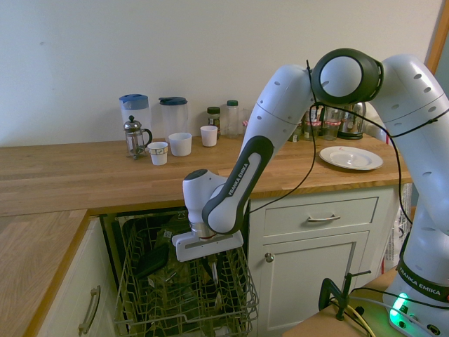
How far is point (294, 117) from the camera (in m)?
0.610
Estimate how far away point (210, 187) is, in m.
0.745
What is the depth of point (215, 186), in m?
0.746
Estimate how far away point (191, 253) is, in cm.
81.0
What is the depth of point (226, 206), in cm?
64.0
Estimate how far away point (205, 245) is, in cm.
81.2
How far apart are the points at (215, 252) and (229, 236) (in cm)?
6.1
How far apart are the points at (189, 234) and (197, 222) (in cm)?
6.8
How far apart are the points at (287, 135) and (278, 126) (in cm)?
3.5
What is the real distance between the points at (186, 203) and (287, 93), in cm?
38.4
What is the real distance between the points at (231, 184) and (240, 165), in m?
0.048
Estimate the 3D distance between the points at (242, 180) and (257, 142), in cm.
8.9
